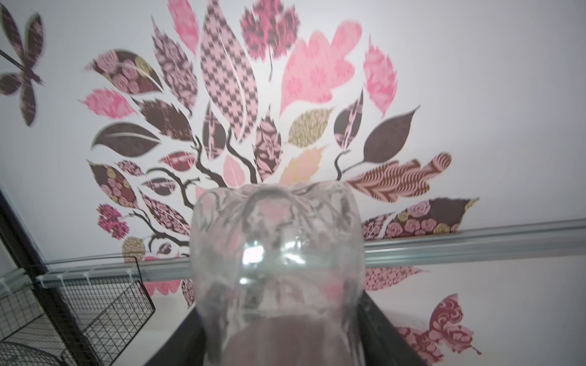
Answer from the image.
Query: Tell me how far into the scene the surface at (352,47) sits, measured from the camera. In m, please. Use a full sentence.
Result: Along the camera's viewing axis, the surface at (352,47) is 0.282 m out.
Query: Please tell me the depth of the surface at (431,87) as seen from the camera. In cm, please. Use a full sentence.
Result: Measured from the camera, the surface at (431,87) is 27.9 cm away.
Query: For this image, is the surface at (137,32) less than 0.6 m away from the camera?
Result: yes
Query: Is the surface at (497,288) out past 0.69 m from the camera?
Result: no
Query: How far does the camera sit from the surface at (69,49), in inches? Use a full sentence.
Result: The distance from the camera to the surface at (69,49) is 14.3 in.
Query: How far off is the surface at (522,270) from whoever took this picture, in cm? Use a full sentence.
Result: The camera sees the surface at (522,270) at a depth of 33.5 cm.
